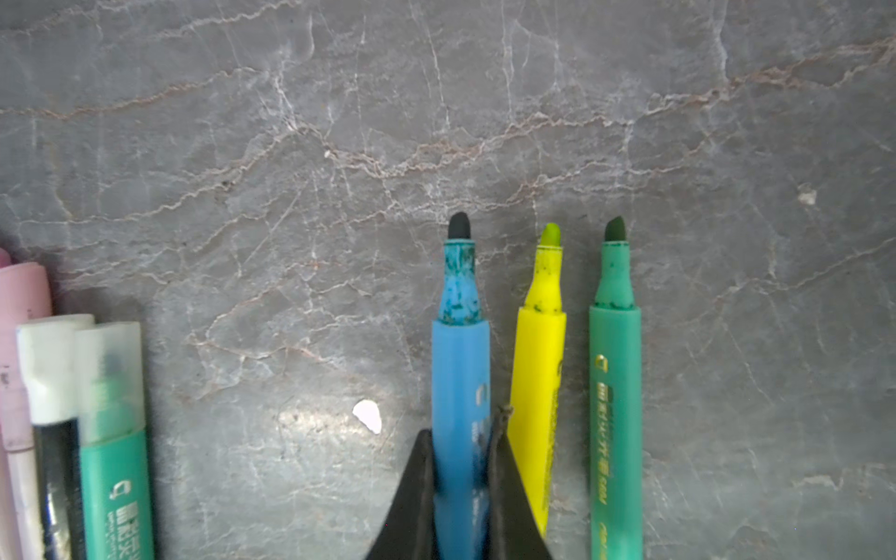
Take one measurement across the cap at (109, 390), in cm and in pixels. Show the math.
Actual size ~ 3.6 cm
Opposite edges: (106, 324), (112, 439)
Size in the image = sqrt((112 - 106)**2 + (439 - 324)**2) = 115 px
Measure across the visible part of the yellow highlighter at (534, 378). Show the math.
Actual size ~ 1.4 cm
Opposite edges: (512, 377), (560, 381)
Size in the image = sqrt((560 - 512)**2 + (381 - 377)**2) = 48 px
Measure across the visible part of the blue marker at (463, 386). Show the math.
Actual size ~ 1.5 cm
Opposite edges: (432, 386), (489, 386)
Size in the image = 489 - 432 = 57 px
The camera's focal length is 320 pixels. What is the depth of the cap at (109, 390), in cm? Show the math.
Depth = focal length * actual size / size in the image = 320 * 3.6 / 115 = 10.0 cm
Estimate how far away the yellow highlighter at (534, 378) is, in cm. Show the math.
Depth = focal length * actual size / size in the image = 320 * 1.4 / 48 = 9.3 cm
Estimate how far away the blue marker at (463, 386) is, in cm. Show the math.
Depth = focal length * actual size / size in the image = 320 * 1.5 / 57 = 8.4 cm
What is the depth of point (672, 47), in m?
0.104
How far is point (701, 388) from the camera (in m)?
0.108
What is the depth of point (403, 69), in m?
0.107
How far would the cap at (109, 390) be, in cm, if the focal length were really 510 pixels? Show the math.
Depth = focal length * actual size / size in the image = 510 * 3.6 / 115 = 16.0 cm
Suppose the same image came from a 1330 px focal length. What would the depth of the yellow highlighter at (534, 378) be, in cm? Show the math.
Depth = focal length * actual size / size in the image = 1330 * 1.4 / 48 = 38.8 cm
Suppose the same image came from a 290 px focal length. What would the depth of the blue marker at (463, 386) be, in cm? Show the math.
Depth = focal length * actual size / size in the image = 290 * 1.5 / 57 = 7.6 cm
